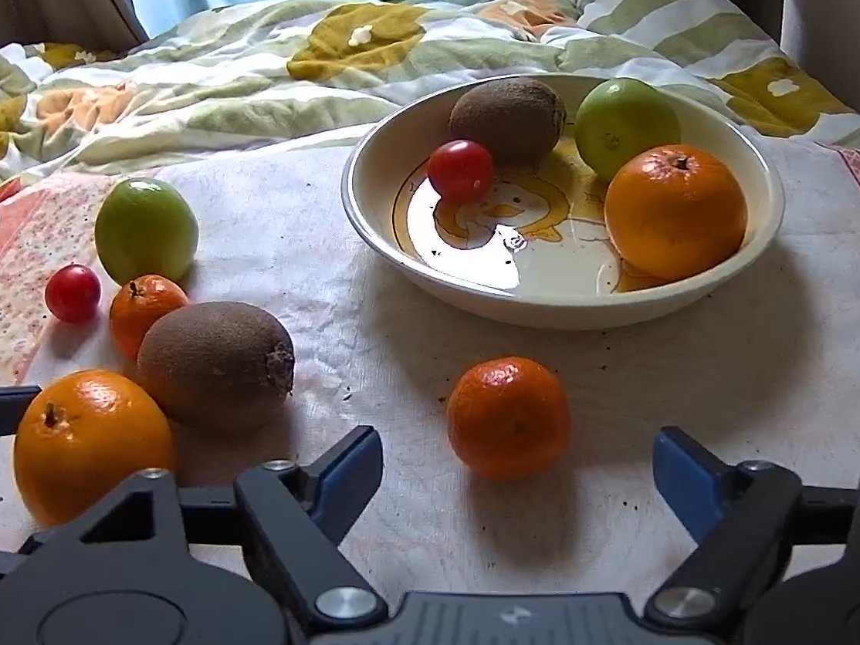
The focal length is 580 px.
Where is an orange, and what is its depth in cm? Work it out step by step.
Pixel: (506, 416)
Edge pixels: (448, 429), (568, 409)
Size in pixels = sqrt((568 - 448)^2 + (429 - 409)^2) = 122 px
Actual size: about 3.6 cm
Distance = focal length * actual size / size in pixels = 580 * 3.6 / 122 = 17.1 cm
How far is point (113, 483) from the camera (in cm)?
13.4
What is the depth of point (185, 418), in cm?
17.2
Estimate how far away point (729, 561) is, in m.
0.065
